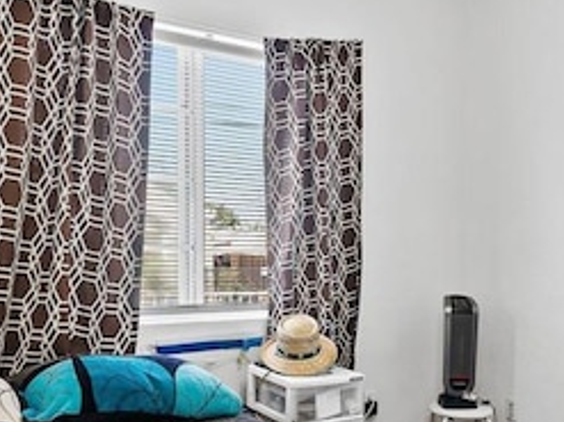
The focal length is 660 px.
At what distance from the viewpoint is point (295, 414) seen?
2.69 m

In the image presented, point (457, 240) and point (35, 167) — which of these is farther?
point (457, 240)

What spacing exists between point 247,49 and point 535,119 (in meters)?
1.50

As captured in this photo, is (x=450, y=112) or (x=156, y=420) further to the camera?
(x=450, y=112)

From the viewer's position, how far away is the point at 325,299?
10.7 feet

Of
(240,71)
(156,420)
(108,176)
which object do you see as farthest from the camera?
(240,71)

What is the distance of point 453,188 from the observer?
378 cm

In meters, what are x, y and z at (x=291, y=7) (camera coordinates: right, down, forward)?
(0.06, -0.96, 3.33)

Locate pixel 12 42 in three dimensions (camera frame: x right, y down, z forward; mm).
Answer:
(-966, -597, 2623)

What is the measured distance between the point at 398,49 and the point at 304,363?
182cm

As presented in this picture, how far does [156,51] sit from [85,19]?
1.24 ft

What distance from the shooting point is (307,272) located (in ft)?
10.5

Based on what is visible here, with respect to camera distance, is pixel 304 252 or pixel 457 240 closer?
pixel 304 252

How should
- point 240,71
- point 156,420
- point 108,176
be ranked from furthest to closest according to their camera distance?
point 240,71 → point 108,176 → point 156,420

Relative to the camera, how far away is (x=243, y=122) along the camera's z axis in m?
3.27

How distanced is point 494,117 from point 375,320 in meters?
1.31

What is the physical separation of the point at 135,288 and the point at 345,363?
1.13m

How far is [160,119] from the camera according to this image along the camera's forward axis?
10.0ft

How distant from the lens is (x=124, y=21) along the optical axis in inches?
112

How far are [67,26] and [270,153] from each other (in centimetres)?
100

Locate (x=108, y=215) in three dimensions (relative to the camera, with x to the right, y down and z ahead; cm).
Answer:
(-68, 3, 274)

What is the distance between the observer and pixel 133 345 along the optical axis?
2.77 meters

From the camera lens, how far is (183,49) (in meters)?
3.13
